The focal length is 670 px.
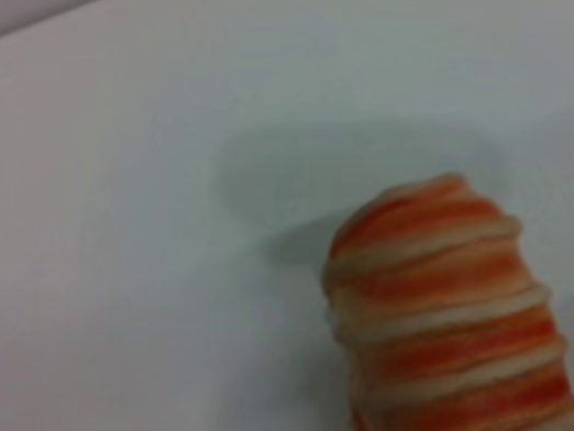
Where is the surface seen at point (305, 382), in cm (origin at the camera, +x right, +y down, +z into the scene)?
(0.6, 5.7, 22.8)

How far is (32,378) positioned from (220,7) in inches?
6.41

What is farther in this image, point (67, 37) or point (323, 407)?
point (67, 37)

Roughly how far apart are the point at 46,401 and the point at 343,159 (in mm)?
137

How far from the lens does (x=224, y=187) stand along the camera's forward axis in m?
0.255

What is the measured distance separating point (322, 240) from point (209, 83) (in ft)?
0.267

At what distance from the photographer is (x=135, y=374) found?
0.237 meters

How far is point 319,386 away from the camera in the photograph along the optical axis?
0.745 feet

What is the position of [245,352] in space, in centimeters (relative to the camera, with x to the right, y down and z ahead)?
(-1.4, 4.8, 23.4)

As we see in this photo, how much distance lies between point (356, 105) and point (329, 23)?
39mm

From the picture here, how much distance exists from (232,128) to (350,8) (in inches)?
2.73

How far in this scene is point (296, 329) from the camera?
23.4cm

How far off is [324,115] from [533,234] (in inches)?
3.48

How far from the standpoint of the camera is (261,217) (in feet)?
0.818

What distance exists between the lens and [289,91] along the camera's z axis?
26.4cm

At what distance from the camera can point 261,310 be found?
238 millimetres

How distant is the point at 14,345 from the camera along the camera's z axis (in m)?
0.246

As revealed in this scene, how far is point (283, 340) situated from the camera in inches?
9.19

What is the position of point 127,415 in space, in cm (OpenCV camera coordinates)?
(-5.5, 6.9, 23.3)

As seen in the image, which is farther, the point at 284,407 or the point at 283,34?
the point at 283,34
